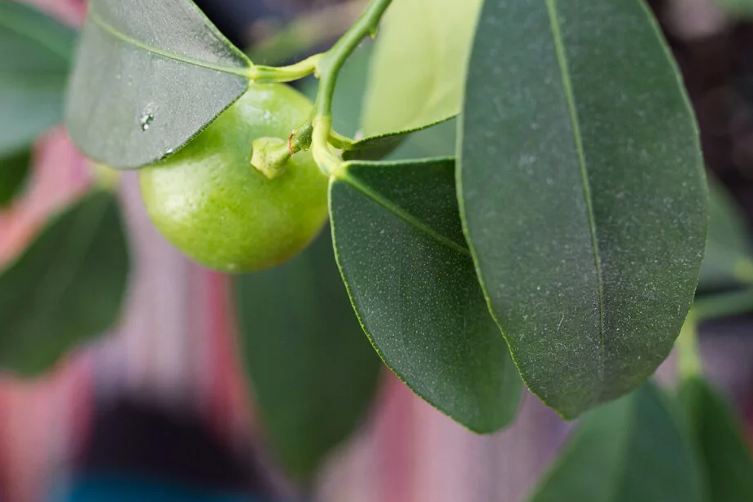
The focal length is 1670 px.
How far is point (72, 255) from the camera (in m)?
0.361
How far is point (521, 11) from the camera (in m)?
0.216
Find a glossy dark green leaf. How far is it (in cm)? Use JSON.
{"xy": [580, 172], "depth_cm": 21.9}
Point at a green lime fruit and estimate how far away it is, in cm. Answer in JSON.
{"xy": [237, 190], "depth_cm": 24.4}
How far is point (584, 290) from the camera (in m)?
0.224
